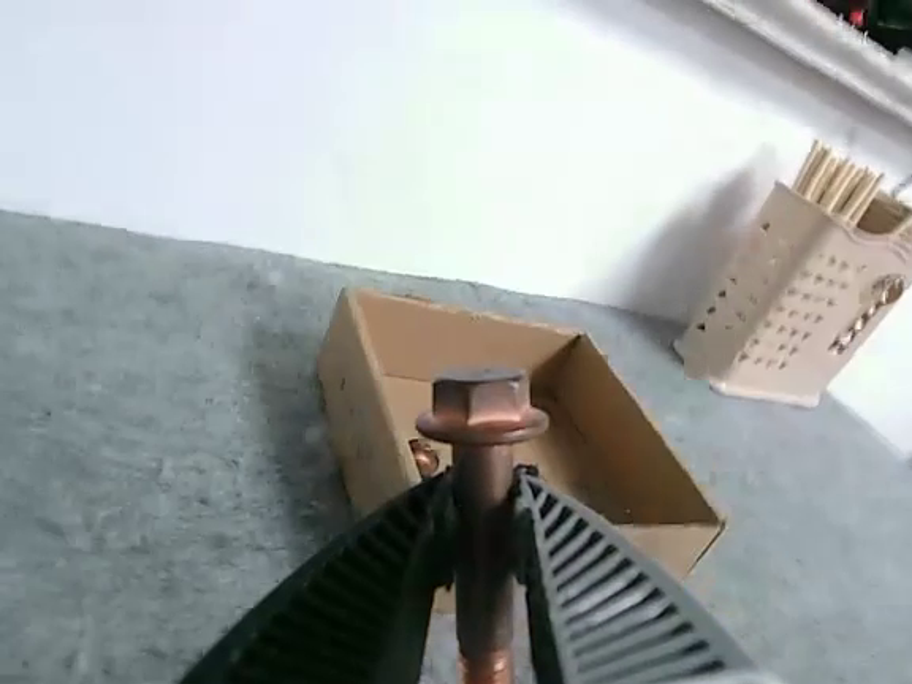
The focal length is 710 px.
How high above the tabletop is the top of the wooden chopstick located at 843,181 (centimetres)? 18.3
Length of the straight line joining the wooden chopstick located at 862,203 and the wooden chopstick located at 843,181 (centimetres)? 2.2
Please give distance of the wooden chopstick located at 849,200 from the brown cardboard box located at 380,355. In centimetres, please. 36.8
